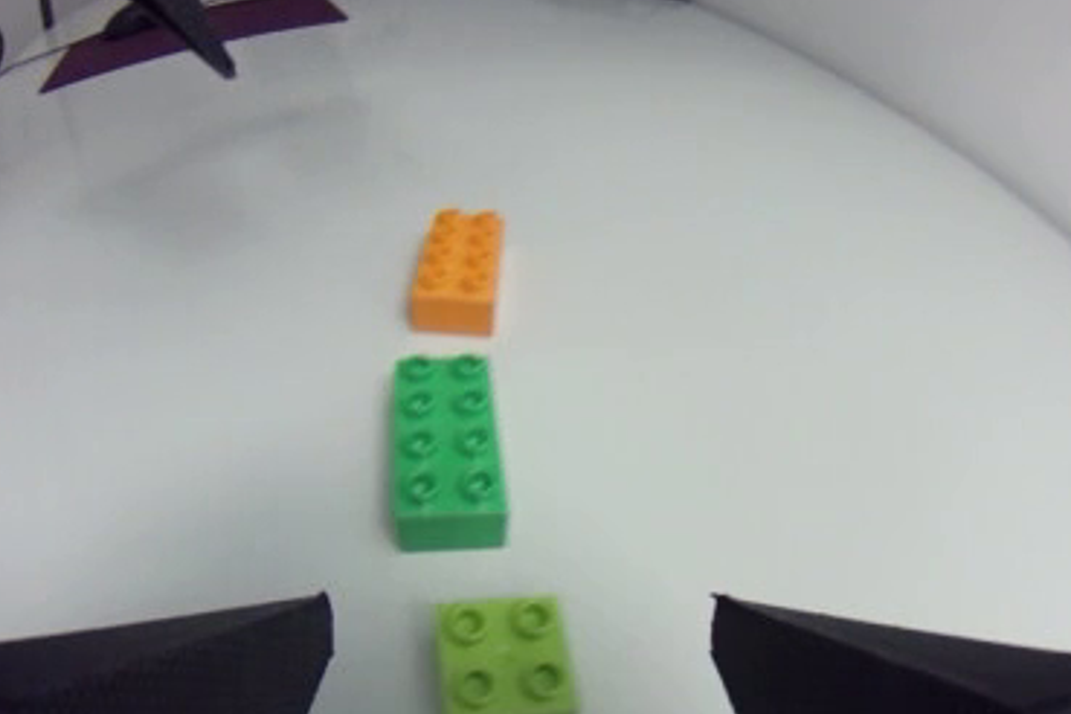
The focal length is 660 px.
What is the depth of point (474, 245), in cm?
26.3
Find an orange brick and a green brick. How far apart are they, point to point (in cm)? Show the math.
Orange brick: pixel (454, 271), depth ≈ 25.1 cm
Green brick: pixel (442, 451), depth ≈ 19.2 cm
Offset across the image ≈ 6.9 cm
Depth offset = 25.1 − 19.2 = 5.9 cm
Distance = √(offset across the image² + depth offset²) = √(6.9² + 5.9²) = 9.1 cm
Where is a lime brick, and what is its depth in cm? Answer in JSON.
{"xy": [509, 666], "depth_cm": 15.2}
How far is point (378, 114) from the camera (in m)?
0.40
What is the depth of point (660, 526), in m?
0.20
